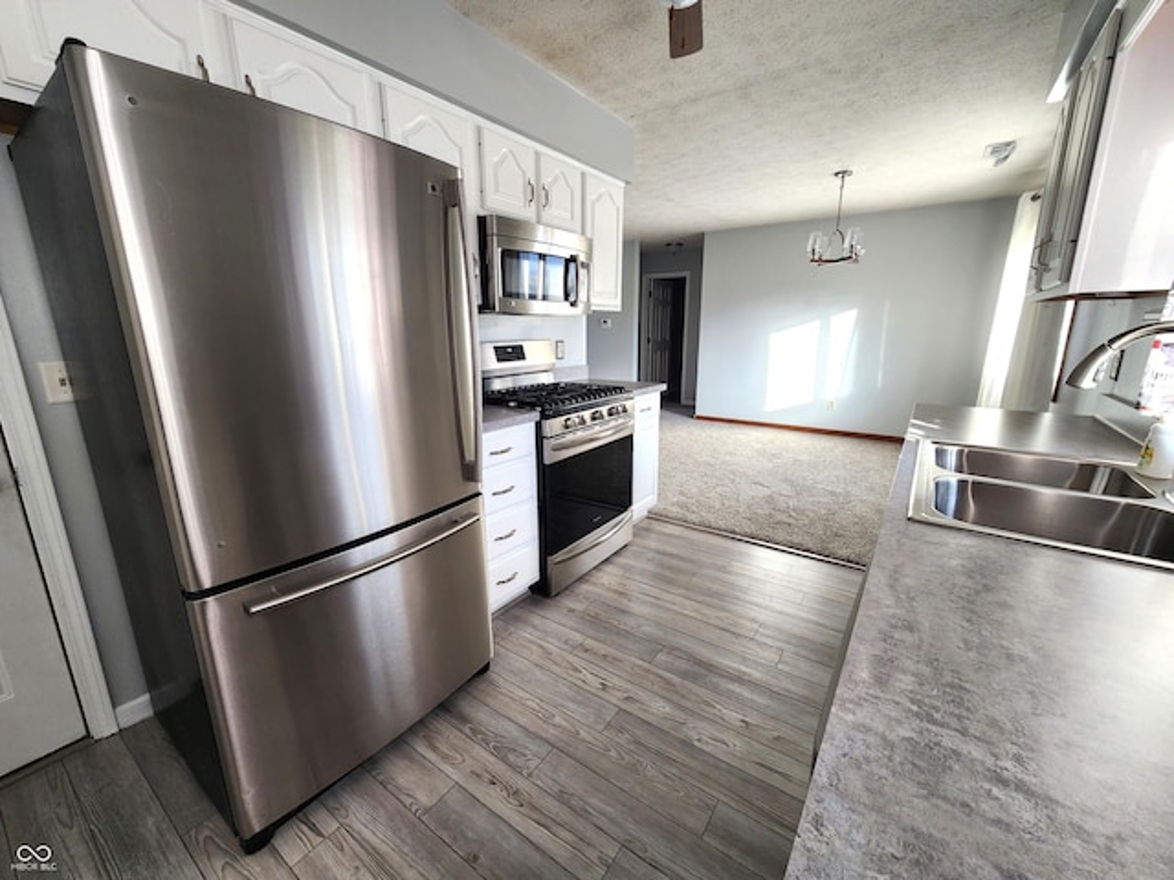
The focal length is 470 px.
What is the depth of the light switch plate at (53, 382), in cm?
137.5
